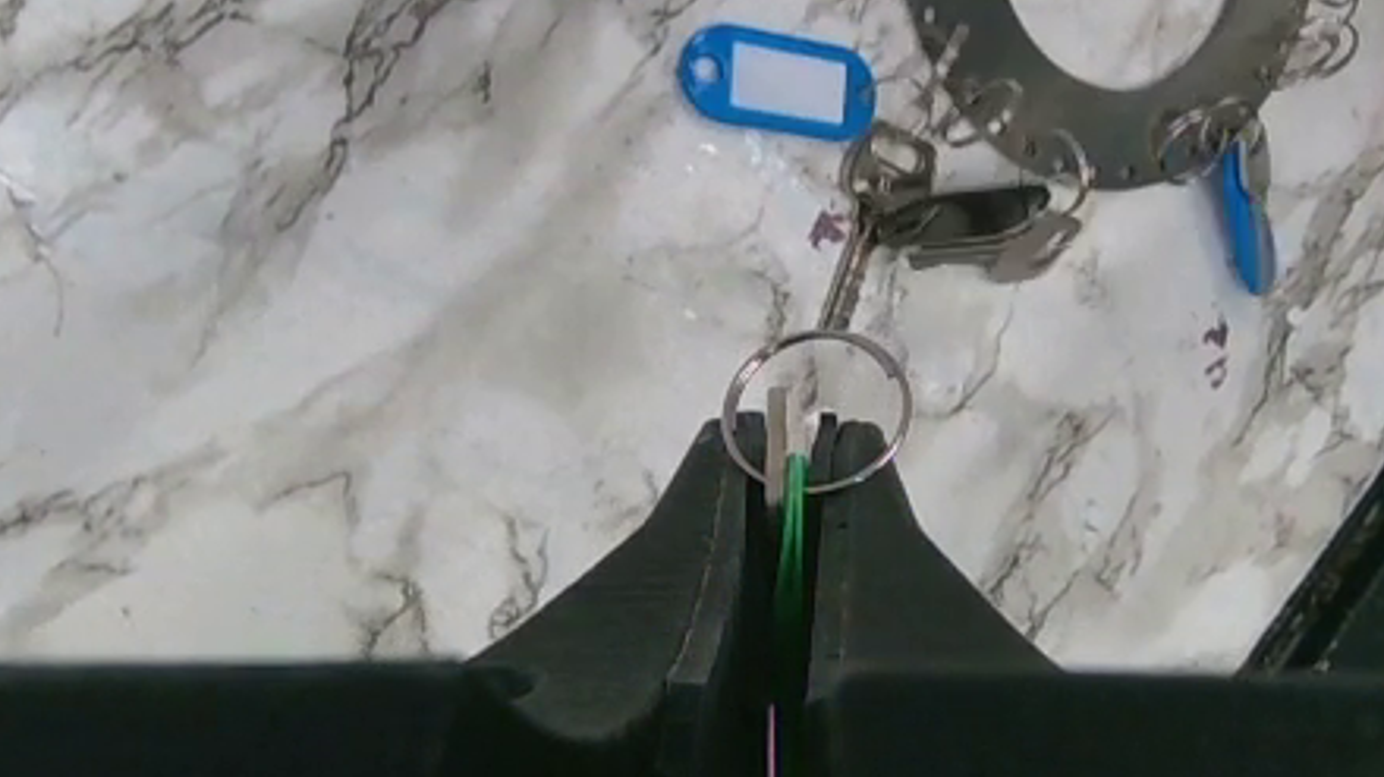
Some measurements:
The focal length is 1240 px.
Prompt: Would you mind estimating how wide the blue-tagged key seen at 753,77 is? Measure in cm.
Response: 2.2 cm

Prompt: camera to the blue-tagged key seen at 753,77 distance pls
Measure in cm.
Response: 27.7 cm

